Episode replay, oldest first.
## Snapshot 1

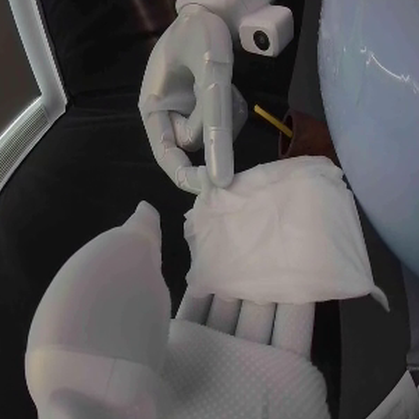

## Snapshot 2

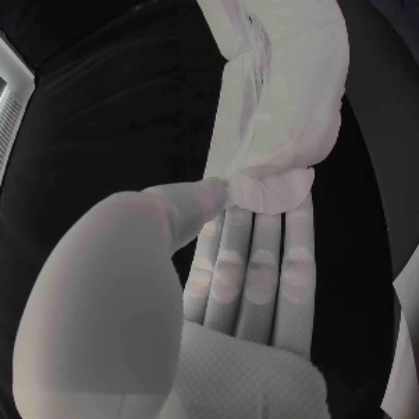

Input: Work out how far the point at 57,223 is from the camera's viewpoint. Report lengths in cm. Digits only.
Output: 61.5
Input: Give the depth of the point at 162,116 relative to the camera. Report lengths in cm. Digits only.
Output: 63.9
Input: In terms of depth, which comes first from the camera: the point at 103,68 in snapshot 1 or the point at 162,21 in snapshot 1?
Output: point at 162,21 in snapshot 1
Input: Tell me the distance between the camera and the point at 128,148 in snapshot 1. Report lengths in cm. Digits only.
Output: 88.4
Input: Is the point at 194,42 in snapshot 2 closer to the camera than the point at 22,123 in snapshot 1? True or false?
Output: True
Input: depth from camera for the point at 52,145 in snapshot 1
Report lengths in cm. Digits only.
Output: 95.4
